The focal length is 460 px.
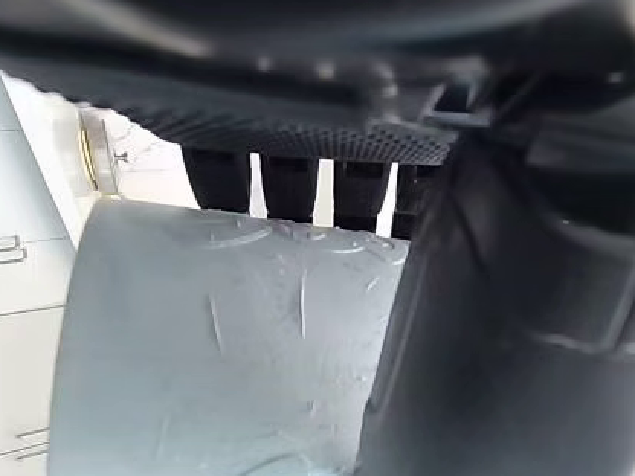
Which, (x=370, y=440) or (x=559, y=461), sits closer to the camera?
(x=559, y=461)

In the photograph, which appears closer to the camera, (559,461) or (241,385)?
(559,461)

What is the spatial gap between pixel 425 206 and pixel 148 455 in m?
0.071

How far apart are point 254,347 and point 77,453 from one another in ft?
0.122

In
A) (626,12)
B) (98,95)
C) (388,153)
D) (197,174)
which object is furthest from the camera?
(197,174)

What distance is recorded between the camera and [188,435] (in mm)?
93

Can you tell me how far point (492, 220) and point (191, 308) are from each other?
0.227 ft

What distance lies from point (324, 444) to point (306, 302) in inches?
1.18

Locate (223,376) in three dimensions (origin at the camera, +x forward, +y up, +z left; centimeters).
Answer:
(9.6, -2.8, 1.9)

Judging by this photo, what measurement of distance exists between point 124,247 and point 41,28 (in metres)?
0.055

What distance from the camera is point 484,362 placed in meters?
0.053

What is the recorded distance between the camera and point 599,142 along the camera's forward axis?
0.167 feet

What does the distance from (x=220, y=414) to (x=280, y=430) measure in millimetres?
12

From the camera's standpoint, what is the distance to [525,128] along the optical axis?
0.053m

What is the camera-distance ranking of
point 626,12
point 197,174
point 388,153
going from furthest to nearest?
point 197,174 → point 388,153 → point 626,12

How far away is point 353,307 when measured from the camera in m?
0.105

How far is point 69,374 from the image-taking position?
0.093 m

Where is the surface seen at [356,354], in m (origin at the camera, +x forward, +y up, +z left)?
(0.100, -0.026, -0.009)

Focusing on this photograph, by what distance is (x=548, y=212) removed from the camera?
0.048 metres

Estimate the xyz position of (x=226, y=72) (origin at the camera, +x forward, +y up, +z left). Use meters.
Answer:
(0.056, 0.019, 0.010)

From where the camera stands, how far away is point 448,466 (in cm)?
5.9

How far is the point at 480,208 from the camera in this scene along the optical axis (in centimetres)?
5.4
